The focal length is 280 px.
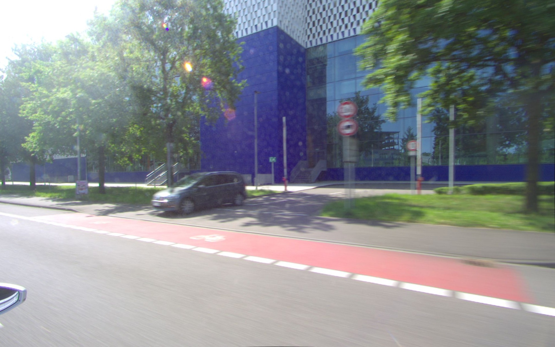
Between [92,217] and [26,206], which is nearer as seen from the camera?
[92,217]

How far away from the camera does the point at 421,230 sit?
25.0 ft

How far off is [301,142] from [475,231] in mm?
29770

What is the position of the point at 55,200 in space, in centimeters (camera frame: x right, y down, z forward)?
(-1445, 135, 1848)

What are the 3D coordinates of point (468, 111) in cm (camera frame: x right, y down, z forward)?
(987, -333, 1469)

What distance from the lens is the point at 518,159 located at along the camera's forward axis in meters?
26.2

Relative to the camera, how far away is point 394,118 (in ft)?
40.6

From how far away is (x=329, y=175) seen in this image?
118ft

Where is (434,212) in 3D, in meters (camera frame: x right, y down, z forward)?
(5.11, 1.07, 9.23)

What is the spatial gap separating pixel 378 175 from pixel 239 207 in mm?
23972

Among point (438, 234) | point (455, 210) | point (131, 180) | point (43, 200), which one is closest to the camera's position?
point (438, 234)

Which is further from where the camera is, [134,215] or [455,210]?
[134,215]

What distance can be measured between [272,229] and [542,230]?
6805 mm

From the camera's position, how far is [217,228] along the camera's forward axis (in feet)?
29.4

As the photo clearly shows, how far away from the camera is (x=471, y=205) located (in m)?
12.5

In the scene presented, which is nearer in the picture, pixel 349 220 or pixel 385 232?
pixel 385 232

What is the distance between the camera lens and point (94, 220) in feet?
35.4

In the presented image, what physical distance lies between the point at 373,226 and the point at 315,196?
10811mm

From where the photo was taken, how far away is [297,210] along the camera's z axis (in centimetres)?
1172

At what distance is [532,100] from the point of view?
32.4ft

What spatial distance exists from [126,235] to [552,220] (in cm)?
1234

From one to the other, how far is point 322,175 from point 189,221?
27.9 m

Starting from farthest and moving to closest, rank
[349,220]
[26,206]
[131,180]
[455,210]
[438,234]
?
[131,180] → [26,206] → [455,210] → [349,220] → [438,234]
